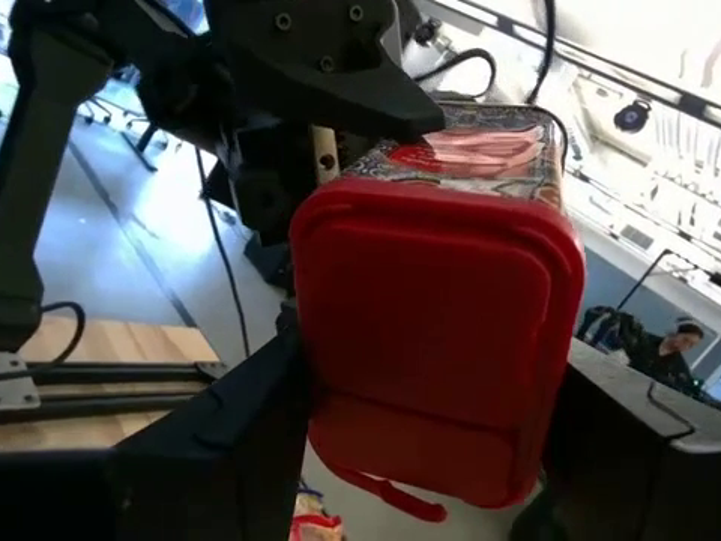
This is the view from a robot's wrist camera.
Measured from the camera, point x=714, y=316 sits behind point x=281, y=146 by 367.0 cm.
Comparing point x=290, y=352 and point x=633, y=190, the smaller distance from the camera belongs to point x=290, y=352.
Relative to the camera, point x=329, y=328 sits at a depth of 9.0 cm.
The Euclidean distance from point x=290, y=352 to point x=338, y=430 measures 2.1 cm.
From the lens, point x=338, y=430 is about 10.0 cm away.
